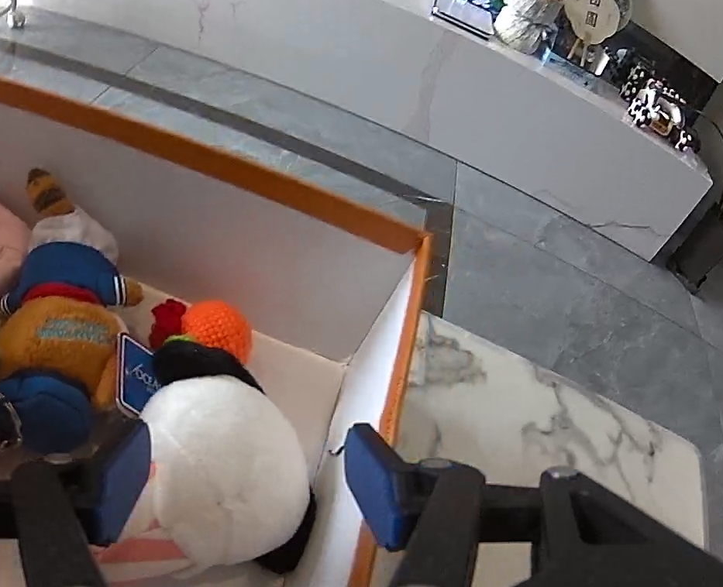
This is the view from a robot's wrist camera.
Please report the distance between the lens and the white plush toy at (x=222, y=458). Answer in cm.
~20.6 centimeters
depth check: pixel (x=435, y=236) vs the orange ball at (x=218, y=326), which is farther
pixel (x=435, y=236)
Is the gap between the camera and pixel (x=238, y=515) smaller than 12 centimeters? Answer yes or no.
no
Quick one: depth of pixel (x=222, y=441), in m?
~0.208 meters
